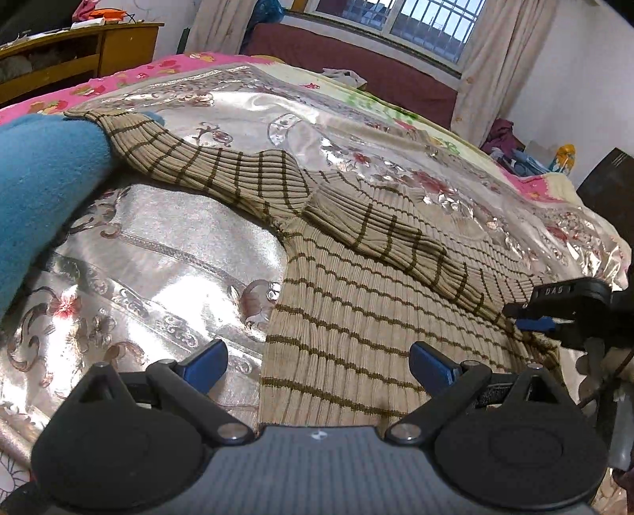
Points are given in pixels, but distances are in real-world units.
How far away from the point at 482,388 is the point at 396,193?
0.332 metres

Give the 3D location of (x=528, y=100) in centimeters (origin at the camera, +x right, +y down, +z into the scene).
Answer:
(160.6, -133.4, 153.6)

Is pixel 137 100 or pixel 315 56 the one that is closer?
pixel 137 100

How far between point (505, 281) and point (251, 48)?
230.4cm

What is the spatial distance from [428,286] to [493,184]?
0.713 meters

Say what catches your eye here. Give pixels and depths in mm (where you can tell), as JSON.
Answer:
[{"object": "striped sweater", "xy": [356, 340], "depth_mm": 202}, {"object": "shiny floral bedspread", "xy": [166, 253], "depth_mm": 194}, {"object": "blue garment", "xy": [43, 178]}]

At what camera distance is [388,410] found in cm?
16.9

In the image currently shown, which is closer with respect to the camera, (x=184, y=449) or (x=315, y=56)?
(x=184, y=449)

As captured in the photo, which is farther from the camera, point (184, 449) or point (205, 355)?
point (205, 355)

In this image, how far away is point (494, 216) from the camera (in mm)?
537

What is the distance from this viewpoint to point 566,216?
77.1cm

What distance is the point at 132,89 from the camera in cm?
42.3

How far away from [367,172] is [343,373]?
1.119 feet

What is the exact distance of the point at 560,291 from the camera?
0.192 metres

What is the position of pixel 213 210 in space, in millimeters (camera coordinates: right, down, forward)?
(-92, -56, 241)

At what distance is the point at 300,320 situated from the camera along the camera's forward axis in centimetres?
19.4

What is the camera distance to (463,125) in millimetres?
1706

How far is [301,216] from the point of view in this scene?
0.273m
